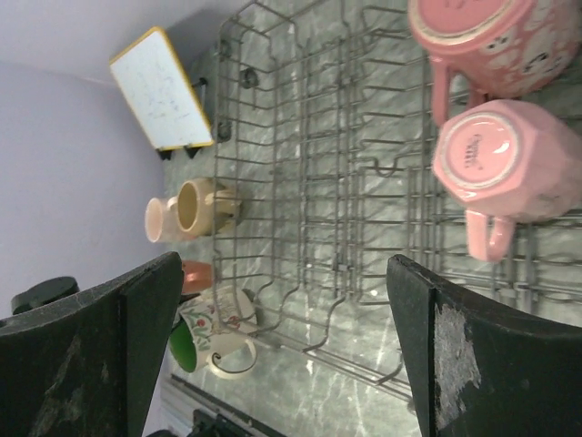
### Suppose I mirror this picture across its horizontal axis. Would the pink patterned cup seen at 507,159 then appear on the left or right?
right

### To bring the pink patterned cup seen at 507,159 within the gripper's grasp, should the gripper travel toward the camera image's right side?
yes

